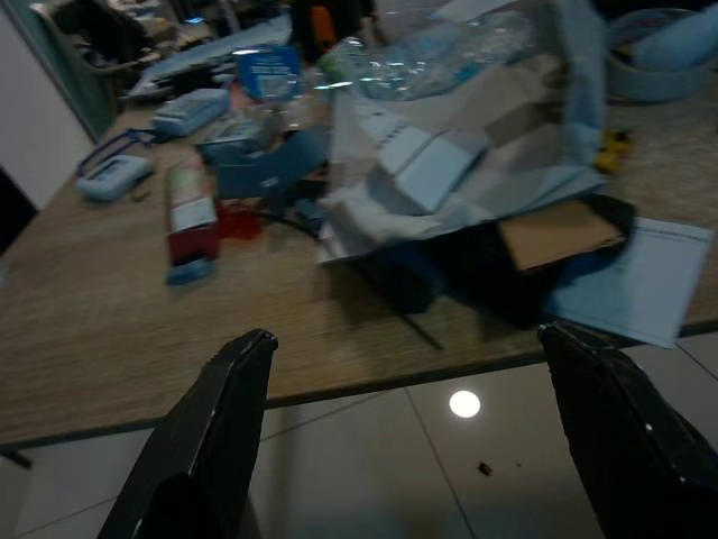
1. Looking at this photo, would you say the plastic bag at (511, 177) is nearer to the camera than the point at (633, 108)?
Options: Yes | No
Yes
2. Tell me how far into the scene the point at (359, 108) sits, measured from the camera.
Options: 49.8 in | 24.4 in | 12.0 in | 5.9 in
12.0 in
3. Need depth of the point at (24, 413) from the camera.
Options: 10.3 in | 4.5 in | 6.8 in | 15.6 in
10.3 in
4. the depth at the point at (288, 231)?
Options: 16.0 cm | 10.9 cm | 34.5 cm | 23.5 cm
34.5 cm
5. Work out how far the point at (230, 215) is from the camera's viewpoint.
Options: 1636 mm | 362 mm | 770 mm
362 mm
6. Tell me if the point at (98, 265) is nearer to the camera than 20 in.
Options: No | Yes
Yes
